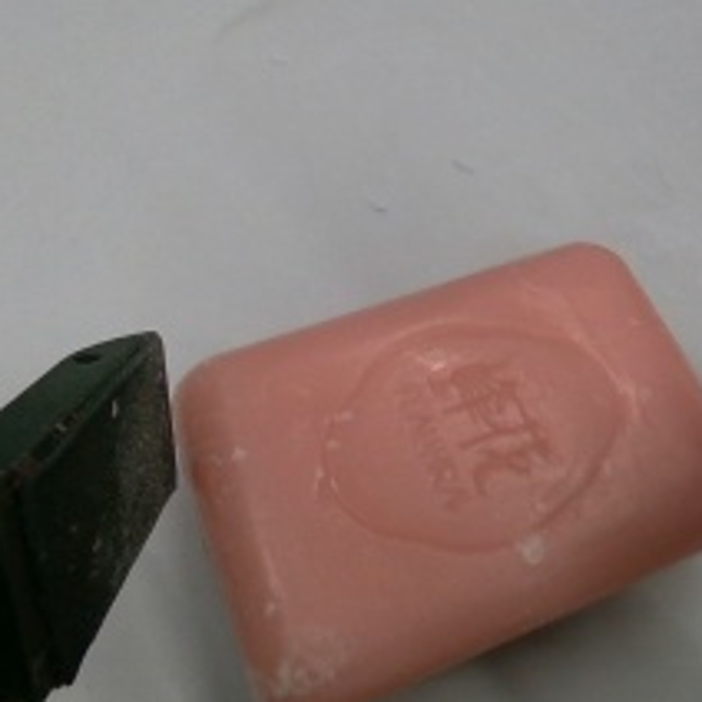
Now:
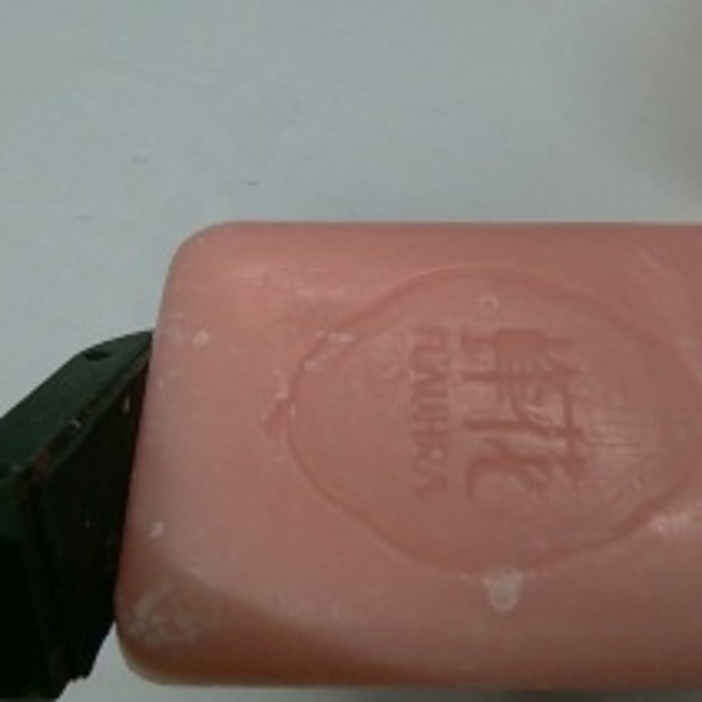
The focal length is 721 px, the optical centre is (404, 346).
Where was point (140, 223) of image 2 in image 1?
[446, 248]
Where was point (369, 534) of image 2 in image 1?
moved
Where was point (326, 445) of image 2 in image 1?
moved
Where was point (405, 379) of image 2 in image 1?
moved
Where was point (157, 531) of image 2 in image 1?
moved
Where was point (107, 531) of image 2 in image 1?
on the gripper
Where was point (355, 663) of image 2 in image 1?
moved
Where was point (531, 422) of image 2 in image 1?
moved
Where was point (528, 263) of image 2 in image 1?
moved
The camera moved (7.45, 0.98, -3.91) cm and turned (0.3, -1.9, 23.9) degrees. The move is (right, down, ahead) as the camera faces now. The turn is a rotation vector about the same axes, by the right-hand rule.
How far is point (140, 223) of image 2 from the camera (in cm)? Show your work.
Match in image 1: (446, 248)
Lens distortion: small
Corrected for the turn = (446, 248) rotated by (-0.3, 1.9, -23.9) degrees = (427, 238)
Shift in x = 427 - 140 = 287 px
Pixels from centre = 427 - 404 = 23 px
Depth = (focal length * move right - pixels from centre * move ahead) / shift = (721 * 7.45 - 23 * (-3.91)) / 287 = (5371.45 - (-89.93)) / 287 = 5461.38 / 287 = 19.0 cm
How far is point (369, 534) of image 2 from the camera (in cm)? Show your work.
Match in image 1: it moved, so can't triangulate
Estimated depth ≈ 7.2 cm
